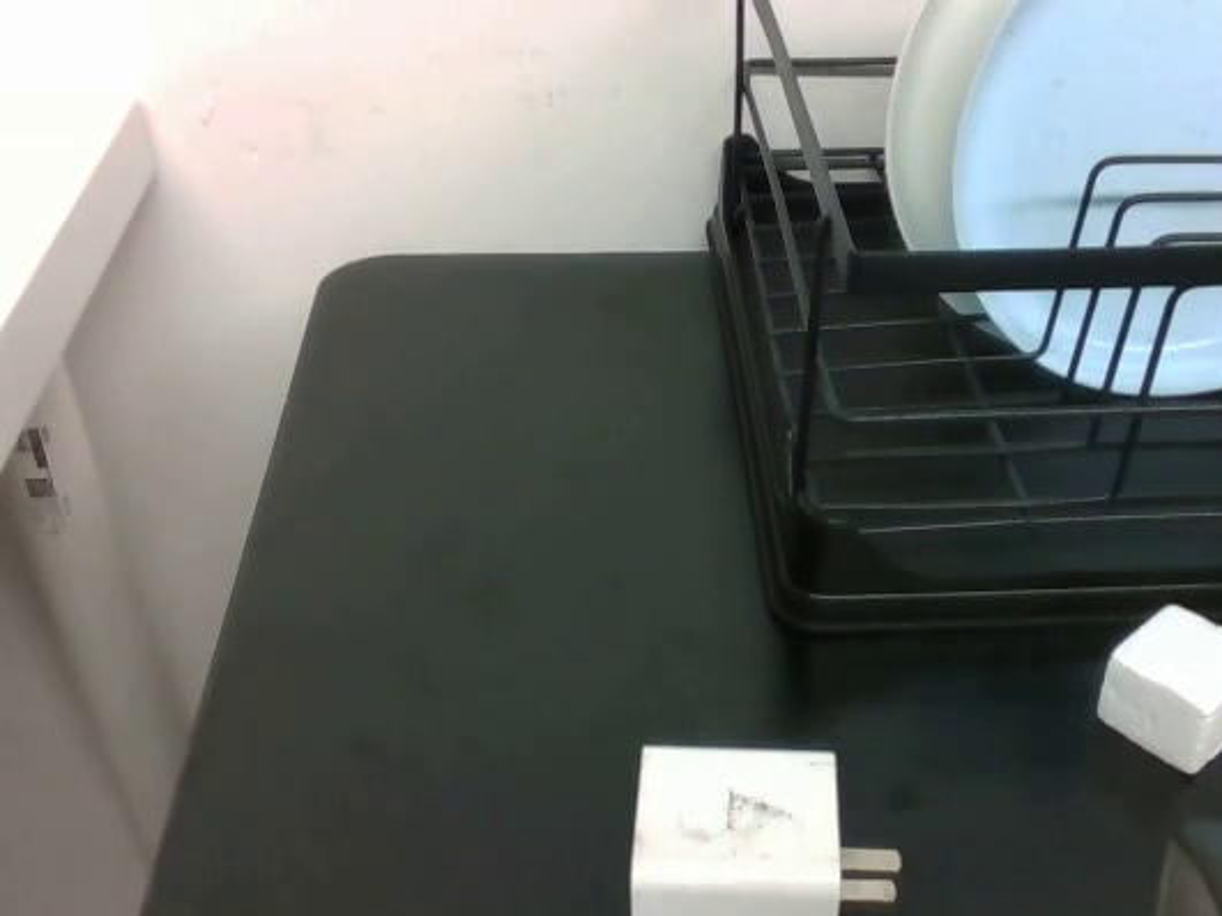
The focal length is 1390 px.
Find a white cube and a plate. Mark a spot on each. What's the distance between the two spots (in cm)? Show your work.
White cube: at (1179, 682), depth ≈ 41.7 cm
Plate: at (1151, 139), depth ≈ 54.3 cm
Offset in the image plane ≈ 20.3 cm
Depth offset = 54.3 − 41.7 = 12.6 cm
Total distance = √(offset in the image plane² + depth offset²) = √(20.3² + 12.6²) = 23.9 cm
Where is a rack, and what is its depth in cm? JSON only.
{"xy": [1036, 578], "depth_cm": 46.9}
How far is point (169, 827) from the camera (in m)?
0.408
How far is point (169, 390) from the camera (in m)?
0.798
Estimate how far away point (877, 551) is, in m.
0.462
